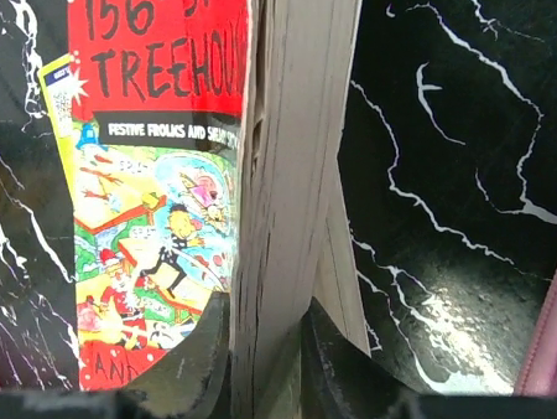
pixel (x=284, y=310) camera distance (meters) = 0.120
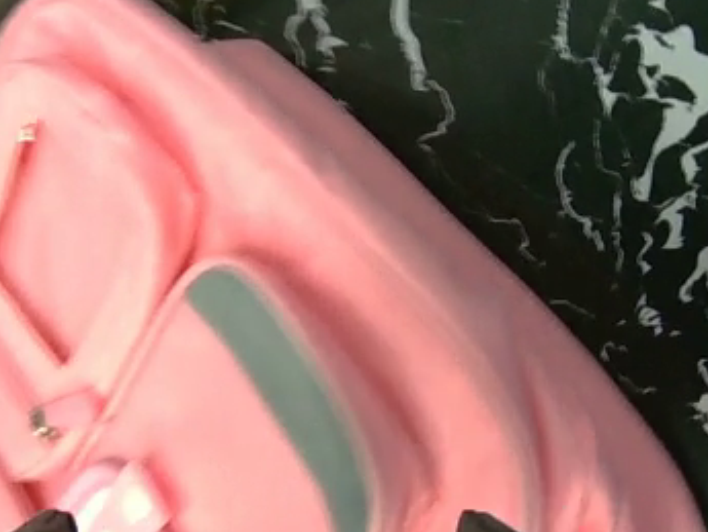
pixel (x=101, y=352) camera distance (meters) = 0.286
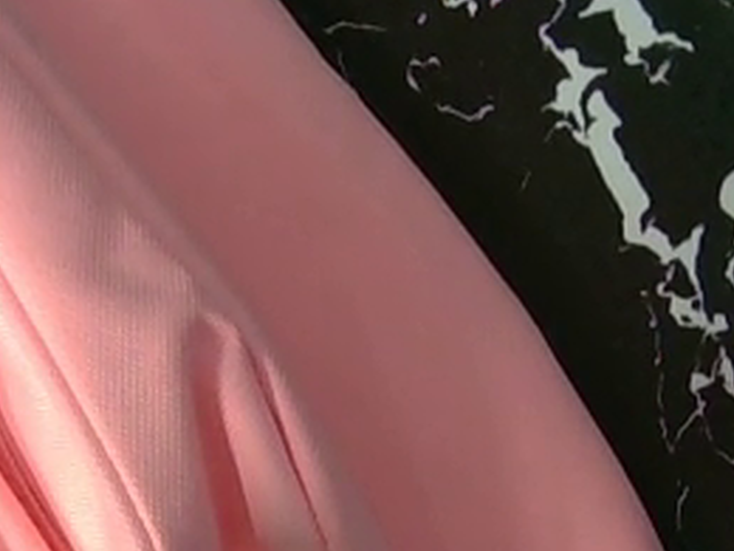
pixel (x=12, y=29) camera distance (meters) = 0.176
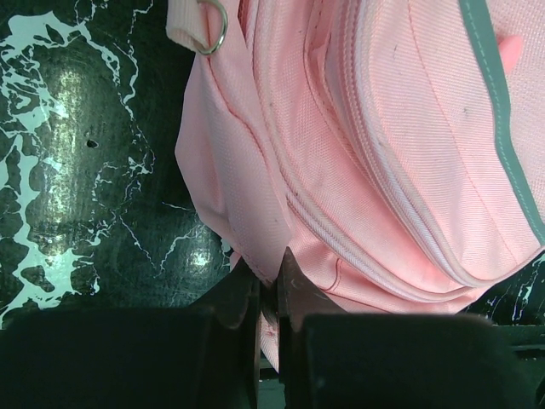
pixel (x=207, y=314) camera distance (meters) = 0.040
